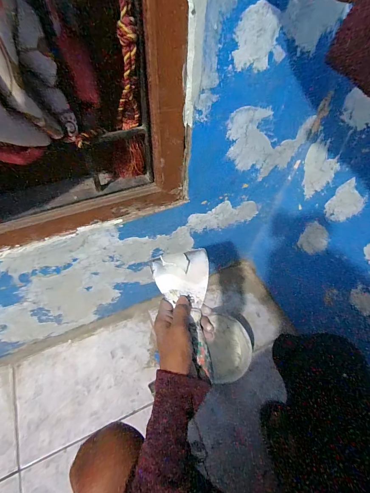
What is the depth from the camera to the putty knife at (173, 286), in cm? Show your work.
Edges: (199, 248), (203, 378)
Real size across the line of sight: about 20.1 cm
Size in pixels = sqrt((203 - 199)^2 + (378 - 248)^2) = 130 px
Focal length: about 250 px
Distance from the camera = focal length * real size / size in pixels = 250 * 20.1 / 130 = 38.7 cm
